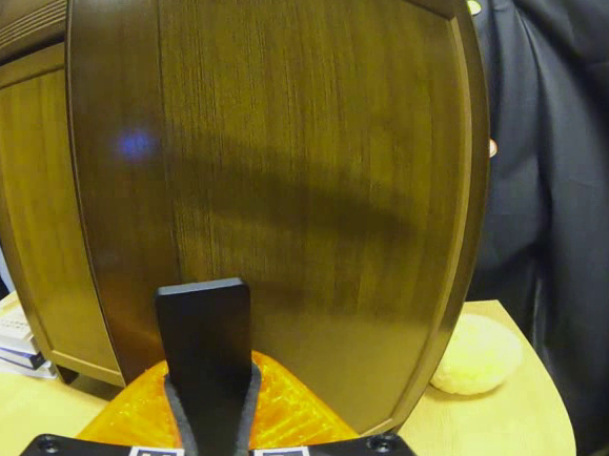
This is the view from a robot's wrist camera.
Need the farther of point column 79, row 418 and point column 283, row 447 from the camera.
Point column 79, row 418.
How far off is point column 394, row 272 from point column 283, row 447? I need it in metres.
0.195 metres.
I'd like to know the distance between point column 79, row 418 and point column 424, row 149. I need it in metres.
0.645 metres.
